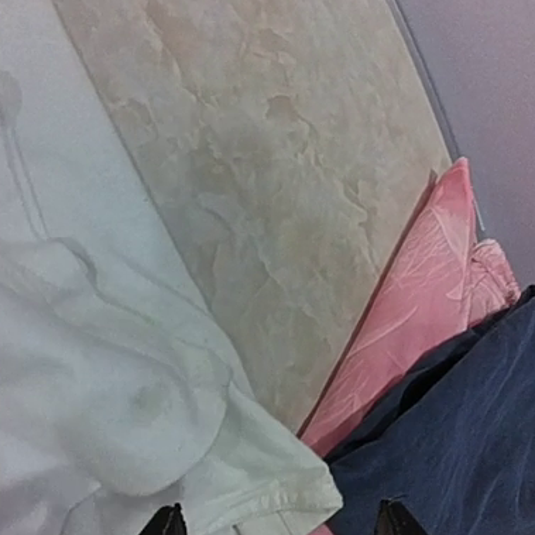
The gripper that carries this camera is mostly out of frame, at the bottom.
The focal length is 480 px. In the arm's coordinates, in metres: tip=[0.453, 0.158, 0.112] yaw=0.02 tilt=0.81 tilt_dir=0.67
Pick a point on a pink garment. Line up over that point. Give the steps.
Pink garment: pixel (446, 281)
Going straight down, the gripper lands at: (128, 440)
Gap right in the picture ≈ 0.190 m
Gap up in the picture ≈ 0.054 m
Picture right, in the arm's axes = (cos(yaw), sin(yaw)) = (cos(0.02), sin(0.02)) = (1.000, 0.020)
Picture up, in the arm's axes = (-sin(yaw), cos(yaw)) = (-0.020, 1.000)
Move = gap right * picture right + gap up * picture up = 0.190 * (1.000, 0.020) + 0.054 * (-0.020, 1.000) = (0.189, 0.058) m
Target = tip + move = (0.453, 0.158) + (0.189, 0.058) = (0.642, 0.216) m
Distance to move = sqrt(0.189^2 + 0.058^2) = 0.198 m
Lined up before moving (within 0.02 m)? 0.198 >= 0.02, so no
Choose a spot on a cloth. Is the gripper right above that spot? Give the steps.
Cloth: pixel (462, 443)
Going straight down, the gripper lands at: (128, 440)
Gap right in the picture ≈ 0.172 m
Gap up in the picture ≈ -0.035 m
Picture right, in the arm's axes = (cos(yaw), sin(yaw)) = (cos(0.02), sin(0.02)) = (1.000, 0.020)
Picture up, in the arm's axes = (-sin(yaw), cos(yaw)) = (-0.020, 1.000)
Move = gap right * picture right + gap up * picture up = 0.172 * (1.000, 0.020) + (-0.035) * (-0.020, 1.000) = (0.173, -0.032) m
Target = tip + move = (0.453, 0.158) + (0.173, -0.032) = (0.626, 0.126) m
Distance to move = sqrt(0.173^2 + (-0.032)^2) = 0.176 m
Lined up (within 0.02 m)? 0.176 >= 0.02, so no
